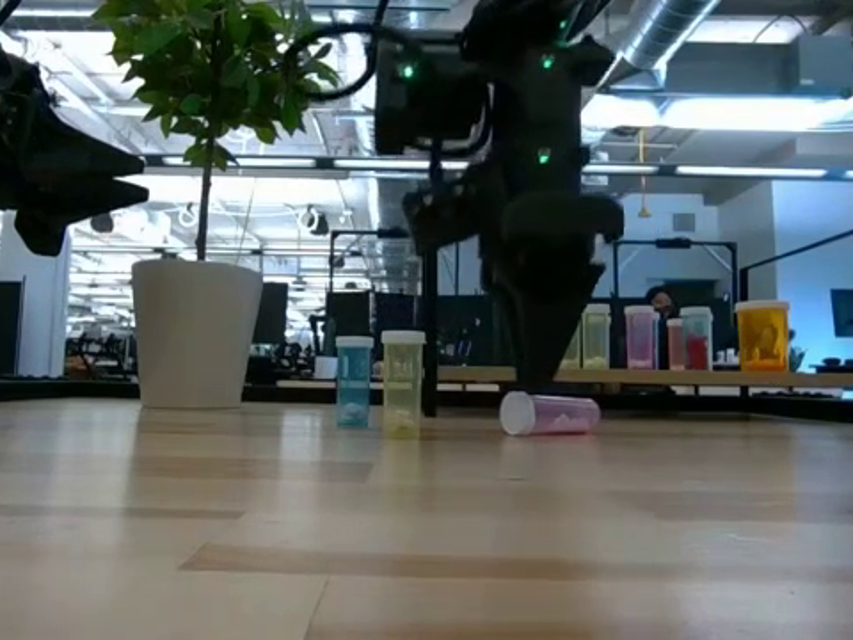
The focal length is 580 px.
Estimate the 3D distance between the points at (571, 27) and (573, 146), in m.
0.10
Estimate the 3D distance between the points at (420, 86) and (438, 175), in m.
0.06
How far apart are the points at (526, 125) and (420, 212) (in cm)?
8.5
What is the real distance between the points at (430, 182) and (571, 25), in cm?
15.6
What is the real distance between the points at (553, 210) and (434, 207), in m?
0.08
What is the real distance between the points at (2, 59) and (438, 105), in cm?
26.4
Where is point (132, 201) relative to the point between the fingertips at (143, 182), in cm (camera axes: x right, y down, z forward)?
-1.2, 1.3, 0.9
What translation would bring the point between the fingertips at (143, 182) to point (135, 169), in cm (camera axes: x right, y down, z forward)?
0.3, -0.5, -1.9
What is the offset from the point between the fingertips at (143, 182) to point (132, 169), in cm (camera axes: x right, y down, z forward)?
0.1, -0.4, -2.1
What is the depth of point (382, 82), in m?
0.35
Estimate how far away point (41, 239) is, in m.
0.47
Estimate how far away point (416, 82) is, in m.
0.35
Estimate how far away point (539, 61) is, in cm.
35.0
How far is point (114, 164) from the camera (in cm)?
41.7
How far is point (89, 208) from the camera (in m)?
0.45
